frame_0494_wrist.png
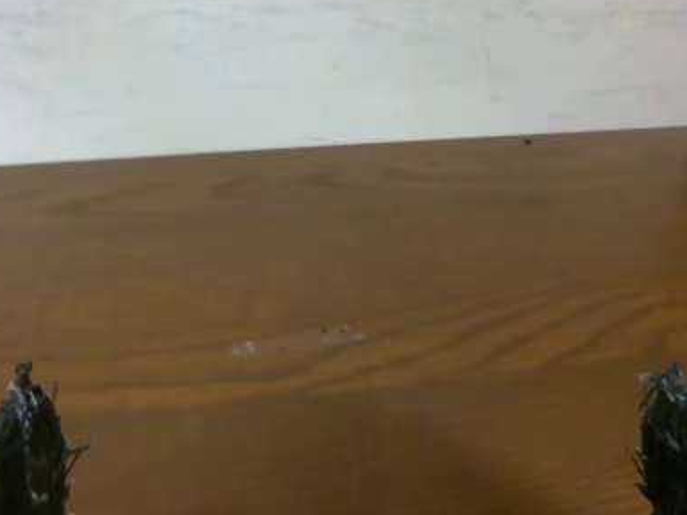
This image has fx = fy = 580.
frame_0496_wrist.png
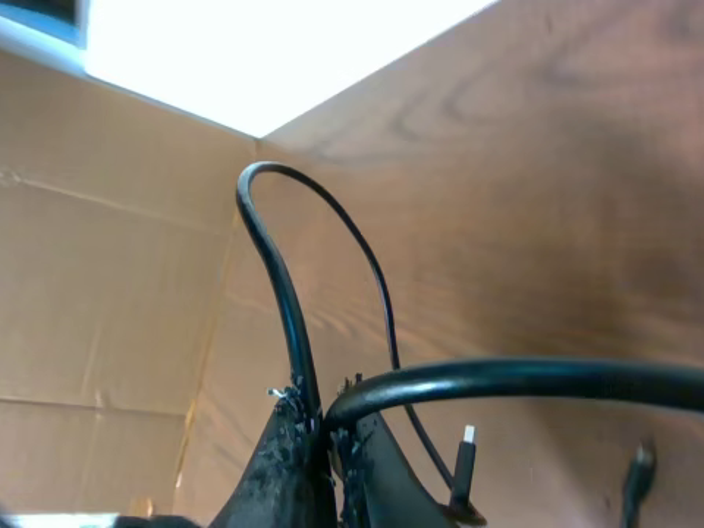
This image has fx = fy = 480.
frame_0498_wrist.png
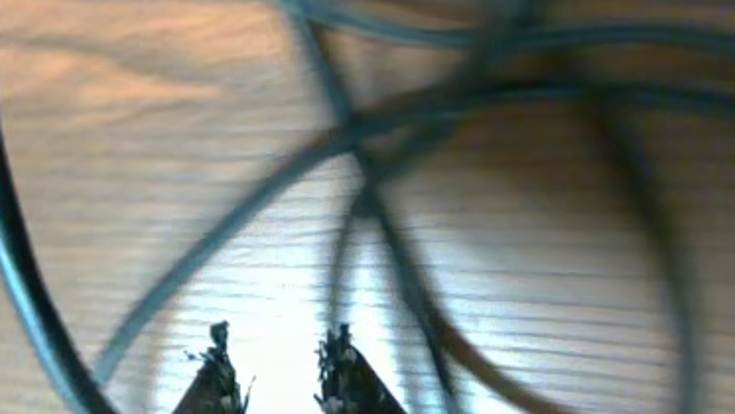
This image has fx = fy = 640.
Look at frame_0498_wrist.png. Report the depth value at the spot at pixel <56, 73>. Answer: 16.0 centimetres
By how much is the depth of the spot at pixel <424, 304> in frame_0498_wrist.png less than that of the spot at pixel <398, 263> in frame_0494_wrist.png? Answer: 27.6 centimetres
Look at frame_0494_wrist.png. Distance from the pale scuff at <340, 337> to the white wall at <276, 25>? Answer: 32.6 centimetres
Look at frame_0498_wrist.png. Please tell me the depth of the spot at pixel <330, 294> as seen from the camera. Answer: 15.4 centimetres
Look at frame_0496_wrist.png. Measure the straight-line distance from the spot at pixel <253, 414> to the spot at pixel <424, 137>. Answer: 46.7 centimetres
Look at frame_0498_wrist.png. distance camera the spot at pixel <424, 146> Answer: 14.6 centimetres
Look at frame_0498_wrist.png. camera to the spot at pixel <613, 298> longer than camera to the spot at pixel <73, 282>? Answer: no
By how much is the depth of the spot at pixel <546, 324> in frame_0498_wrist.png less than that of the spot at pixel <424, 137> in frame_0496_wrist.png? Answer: 36.9 centimetres
